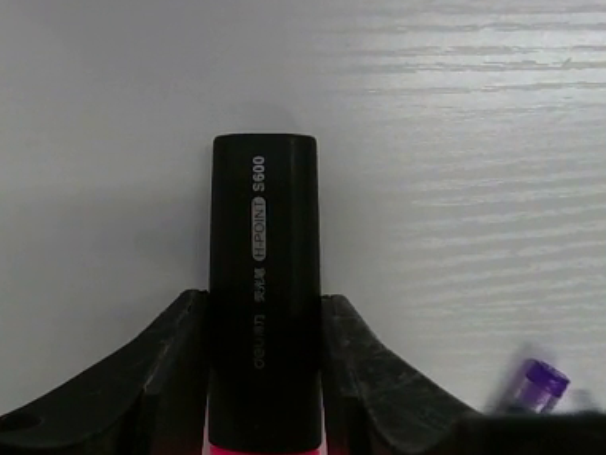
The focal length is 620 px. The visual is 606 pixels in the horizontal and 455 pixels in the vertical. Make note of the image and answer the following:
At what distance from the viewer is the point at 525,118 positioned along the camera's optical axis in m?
0.14

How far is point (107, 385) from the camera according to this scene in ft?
0.27

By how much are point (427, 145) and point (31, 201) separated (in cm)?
9.9

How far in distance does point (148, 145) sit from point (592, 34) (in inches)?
4.18

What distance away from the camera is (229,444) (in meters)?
0.09

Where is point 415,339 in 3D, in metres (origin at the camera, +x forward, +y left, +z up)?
(0.152, -0.027, -0.027)

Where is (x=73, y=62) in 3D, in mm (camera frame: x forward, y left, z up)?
(151, 56, 40)

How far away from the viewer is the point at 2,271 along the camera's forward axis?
0.16 m

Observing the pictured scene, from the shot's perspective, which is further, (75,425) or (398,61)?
(398,61)

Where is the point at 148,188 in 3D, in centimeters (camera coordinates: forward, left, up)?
(15.3, 3.8, 1.0)

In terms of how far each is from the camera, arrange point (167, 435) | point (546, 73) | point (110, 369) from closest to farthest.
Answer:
point (167, 435)
point (110, 369)
point (546, 73)

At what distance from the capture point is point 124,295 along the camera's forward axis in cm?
15.6

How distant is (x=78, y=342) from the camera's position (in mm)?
158

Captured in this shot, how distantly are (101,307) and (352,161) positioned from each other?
2.88 inches

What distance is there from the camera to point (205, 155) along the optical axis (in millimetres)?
151

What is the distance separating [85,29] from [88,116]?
21mm

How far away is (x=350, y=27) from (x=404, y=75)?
1.7 cm

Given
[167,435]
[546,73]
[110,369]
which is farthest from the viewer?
[546,73]

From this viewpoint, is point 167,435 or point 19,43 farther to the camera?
point 19,43

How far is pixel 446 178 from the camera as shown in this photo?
0.483ft

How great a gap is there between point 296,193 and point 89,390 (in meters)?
0.07

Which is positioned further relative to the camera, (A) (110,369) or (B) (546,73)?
(B) (546,73)

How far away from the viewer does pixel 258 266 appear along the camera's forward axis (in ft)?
0.44
